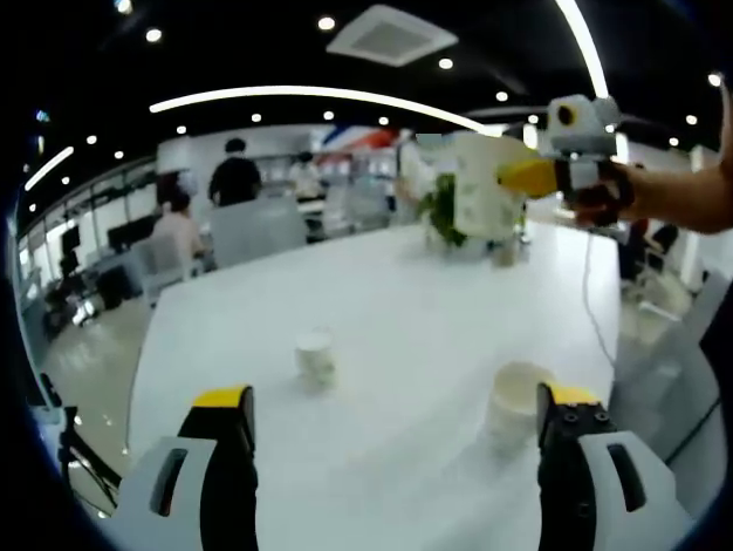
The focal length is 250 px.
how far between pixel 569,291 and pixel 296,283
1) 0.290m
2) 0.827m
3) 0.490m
2
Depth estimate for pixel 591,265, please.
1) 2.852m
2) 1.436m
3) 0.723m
3
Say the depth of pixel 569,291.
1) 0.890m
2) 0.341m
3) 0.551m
3
